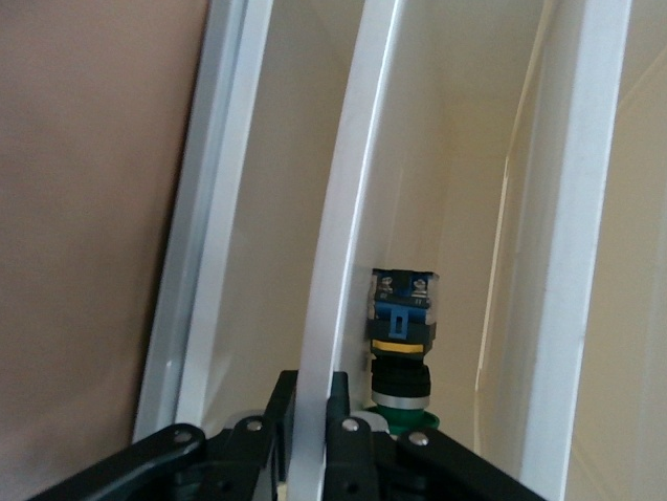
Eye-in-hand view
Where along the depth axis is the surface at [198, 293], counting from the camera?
17.5 centimetres

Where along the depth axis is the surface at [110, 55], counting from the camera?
14.3 centimetres

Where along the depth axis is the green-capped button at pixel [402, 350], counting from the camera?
19.4 centimetres

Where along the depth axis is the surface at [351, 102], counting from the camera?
14.6 centimetres

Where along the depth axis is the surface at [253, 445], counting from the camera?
10.7 centimetres

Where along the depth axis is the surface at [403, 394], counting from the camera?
19.6 centimetres

